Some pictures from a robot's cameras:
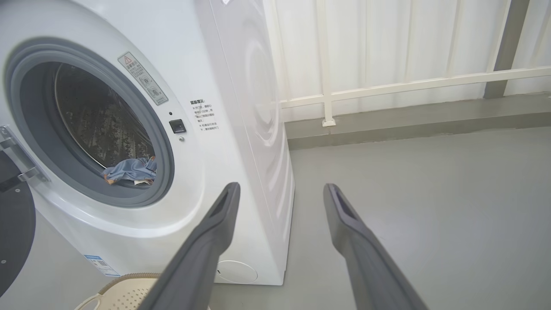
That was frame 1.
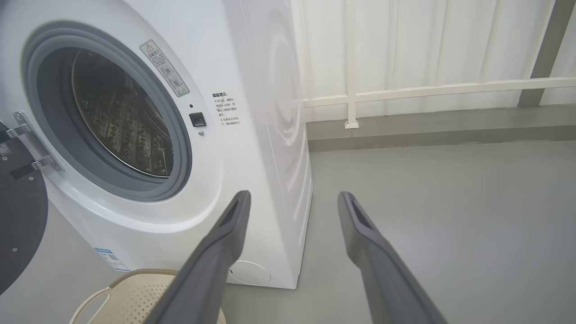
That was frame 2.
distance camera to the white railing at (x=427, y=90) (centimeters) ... 107.2
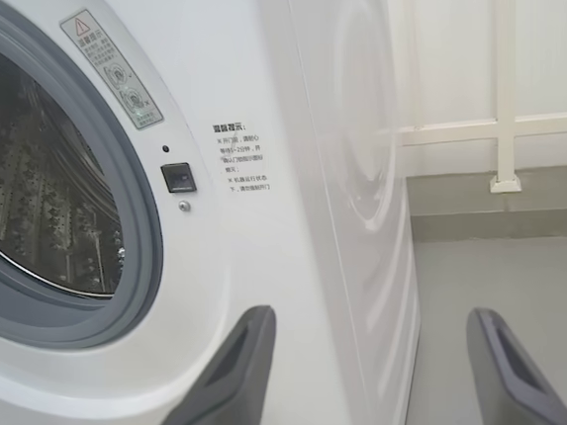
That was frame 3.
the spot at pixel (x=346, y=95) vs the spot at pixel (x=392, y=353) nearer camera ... spot at pixel (x=346, y=95)
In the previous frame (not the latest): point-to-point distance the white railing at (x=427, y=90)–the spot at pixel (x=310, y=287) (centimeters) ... 108.4
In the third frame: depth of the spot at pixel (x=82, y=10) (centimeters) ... 35.2
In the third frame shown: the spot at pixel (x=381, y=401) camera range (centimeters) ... 52.1
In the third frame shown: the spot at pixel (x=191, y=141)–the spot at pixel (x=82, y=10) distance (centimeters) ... 10.3
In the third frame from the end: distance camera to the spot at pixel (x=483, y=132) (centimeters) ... 97.2
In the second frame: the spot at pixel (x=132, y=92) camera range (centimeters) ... 50.9
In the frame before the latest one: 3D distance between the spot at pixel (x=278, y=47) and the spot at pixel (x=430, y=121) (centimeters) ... 102.7
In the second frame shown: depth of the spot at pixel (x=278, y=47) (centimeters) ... 42.4
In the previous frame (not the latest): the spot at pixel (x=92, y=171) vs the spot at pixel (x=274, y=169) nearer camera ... spot at pixel (x=274, y=169)
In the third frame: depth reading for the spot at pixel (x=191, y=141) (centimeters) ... 36.5
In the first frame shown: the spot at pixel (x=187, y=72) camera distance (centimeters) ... 27.6
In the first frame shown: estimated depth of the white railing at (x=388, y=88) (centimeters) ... 110.2
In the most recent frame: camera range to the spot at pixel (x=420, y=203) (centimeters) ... 122.4
